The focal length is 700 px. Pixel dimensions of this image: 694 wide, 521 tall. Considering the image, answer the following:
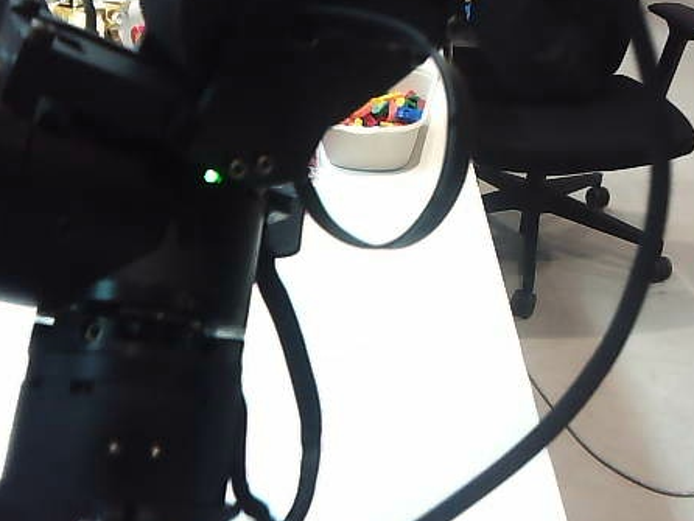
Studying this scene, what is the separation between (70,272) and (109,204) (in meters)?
0.019

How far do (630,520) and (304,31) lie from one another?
1.330 metres

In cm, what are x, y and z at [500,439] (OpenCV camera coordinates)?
(8.4, 9.8, 39.0)

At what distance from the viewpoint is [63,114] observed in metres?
0.156

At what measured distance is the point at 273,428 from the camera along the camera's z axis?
0.396m

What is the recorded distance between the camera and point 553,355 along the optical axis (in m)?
1.659

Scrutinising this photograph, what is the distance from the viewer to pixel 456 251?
0.553m

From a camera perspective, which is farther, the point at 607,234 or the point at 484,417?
the point at 607,234

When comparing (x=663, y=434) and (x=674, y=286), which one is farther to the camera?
(x=674, y=286)

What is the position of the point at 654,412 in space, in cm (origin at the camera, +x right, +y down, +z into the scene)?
(64.4, 32.0, 150.1)

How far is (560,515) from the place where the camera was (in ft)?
1.142

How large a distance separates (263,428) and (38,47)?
0.933 feet

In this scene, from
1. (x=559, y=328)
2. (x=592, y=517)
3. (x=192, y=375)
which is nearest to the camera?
(x=192, y=375)

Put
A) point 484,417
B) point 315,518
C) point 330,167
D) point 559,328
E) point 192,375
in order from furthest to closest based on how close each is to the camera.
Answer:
point 559,328 → point 330,167 → point 484,417 → point 315,518 → point 192,375

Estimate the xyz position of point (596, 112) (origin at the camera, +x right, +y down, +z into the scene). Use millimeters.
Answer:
(549, -325, 1574)

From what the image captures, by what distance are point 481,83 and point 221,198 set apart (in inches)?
56.91

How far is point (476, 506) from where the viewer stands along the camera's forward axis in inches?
13.76

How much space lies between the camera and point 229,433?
0.594 feet

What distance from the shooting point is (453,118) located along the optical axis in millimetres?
185

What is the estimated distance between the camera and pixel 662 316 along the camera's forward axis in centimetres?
178.3

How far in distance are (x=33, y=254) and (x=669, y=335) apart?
178.8cm

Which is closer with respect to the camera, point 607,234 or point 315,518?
point 315,518

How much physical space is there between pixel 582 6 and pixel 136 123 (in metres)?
1.435
